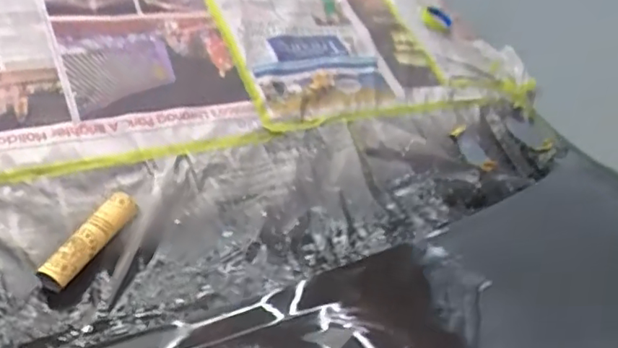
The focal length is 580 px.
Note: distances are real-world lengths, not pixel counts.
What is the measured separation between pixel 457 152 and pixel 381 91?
0.575 feet

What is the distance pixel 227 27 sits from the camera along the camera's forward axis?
95.0 centimetres

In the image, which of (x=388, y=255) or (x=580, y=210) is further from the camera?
(x=580, y=210)

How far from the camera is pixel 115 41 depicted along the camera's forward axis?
86.8 centimetres

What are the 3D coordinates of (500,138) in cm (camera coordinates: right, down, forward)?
(36.0, -6.7, 108.2)

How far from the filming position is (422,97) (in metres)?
1.095

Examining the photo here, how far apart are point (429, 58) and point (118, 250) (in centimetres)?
66.9

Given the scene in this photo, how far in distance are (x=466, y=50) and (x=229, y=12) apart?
1.536 feet

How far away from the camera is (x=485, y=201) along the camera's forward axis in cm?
99.6

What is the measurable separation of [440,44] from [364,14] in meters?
0.156

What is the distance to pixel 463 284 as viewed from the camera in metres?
0.775

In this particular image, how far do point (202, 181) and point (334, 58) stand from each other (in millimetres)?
347

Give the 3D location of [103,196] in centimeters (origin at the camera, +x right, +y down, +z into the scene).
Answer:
(-27.8, 3.0, 77.9)

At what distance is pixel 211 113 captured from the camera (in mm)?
882

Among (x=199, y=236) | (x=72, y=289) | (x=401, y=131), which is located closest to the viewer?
(x=72, y=289)

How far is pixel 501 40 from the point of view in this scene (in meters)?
1.205

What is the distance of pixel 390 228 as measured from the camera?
884 mm

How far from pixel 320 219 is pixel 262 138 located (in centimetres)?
16.0

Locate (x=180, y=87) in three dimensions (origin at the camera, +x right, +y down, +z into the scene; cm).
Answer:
(-19.8, -13.3, 89.1)

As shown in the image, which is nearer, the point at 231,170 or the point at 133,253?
the point at 133,253

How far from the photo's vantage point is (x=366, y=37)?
1012mm

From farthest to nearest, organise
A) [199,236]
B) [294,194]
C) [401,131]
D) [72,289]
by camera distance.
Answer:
[401,131] > [294,194] > [199,236] > [72,289]

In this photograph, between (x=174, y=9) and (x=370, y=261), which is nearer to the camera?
(x=370, y=261)
